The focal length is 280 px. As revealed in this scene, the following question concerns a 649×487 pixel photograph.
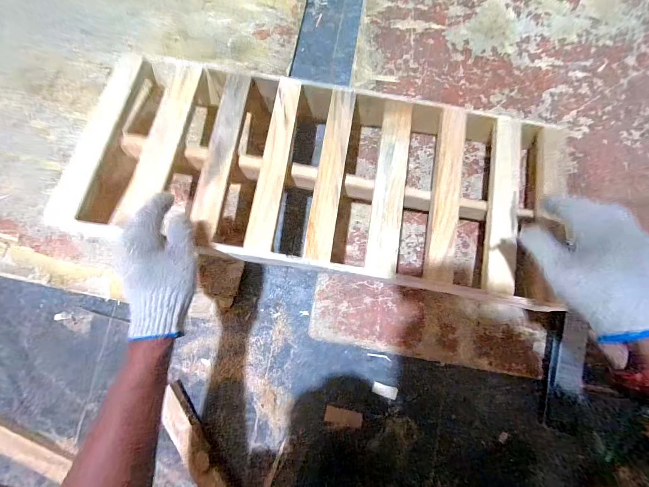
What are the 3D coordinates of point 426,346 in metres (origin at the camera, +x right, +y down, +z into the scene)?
(0.172, 0.172, 0.474)

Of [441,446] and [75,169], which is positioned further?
[441,446]

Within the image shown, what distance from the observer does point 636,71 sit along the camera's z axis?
53.9 centimetres

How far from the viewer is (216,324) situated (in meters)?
0.50

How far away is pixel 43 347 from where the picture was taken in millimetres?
517

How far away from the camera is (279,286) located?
19.92 inches

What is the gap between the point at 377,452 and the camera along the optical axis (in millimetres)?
458

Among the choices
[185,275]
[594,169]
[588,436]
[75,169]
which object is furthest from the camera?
[594,169]

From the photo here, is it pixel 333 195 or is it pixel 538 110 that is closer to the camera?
pixel 333 195

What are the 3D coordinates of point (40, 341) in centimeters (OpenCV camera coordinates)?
(-52.1, 18.0, 51.8)

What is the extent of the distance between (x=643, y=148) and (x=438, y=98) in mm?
373

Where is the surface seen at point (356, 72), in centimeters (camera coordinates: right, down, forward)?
(6.4, -33.7, 55.7)

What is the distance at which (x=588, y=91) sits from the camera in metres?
0.53

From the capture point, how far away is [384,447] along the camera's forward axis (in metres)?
0.46

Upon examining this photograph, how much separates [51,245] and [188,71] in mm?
396

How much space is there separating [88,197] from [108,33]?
44.8 cm

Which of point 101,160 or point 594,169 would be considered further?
point 594,169

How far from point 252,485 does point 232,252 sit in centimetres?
38.4

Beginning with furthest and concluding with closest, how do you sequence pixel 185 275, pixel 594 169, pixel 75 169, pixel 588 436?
1. pixel 594 169
2. pixel 588 436
3. pixel 75 169
4. pixel 185 275

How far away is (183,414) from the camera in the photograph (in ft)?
1.50

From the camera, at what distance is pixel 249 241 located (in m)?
0.38

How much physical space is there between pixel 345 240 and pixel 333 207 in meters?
0.11

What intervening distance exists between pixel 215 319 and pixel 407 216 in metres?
0.39
